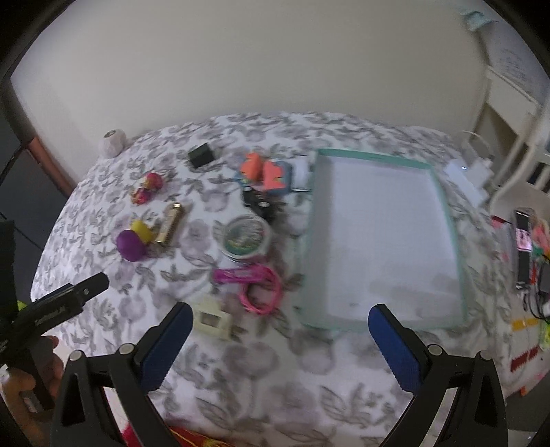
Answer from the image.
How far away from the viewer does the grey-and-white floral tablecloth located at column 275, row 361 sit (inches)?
About 8.8 in.
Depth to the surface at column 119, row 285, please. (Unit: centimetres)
About 29.5 cm.
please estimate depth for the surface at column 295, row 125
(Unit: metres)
About 0.447 m.
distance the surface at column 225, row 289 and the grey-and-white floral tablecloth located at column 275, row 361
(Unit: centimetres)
About 11.6 cm.
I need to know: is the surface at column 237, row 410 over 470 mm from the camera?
No.
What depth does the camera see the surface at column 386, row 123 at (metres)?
About 0.431 m.
